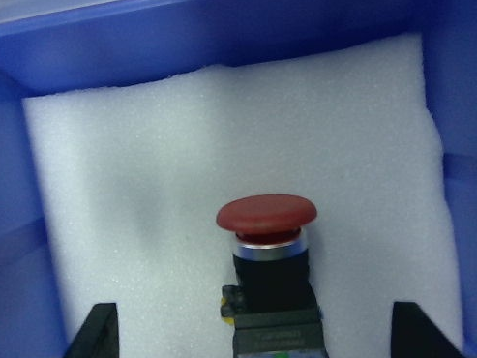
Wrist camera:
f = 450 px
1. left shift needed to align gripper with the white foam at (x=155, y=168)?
Yes
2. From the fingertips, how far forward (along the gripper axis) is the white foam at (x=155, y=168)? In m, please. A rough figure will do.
0.04 m
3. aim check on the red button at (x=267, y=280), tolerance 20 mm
Yes
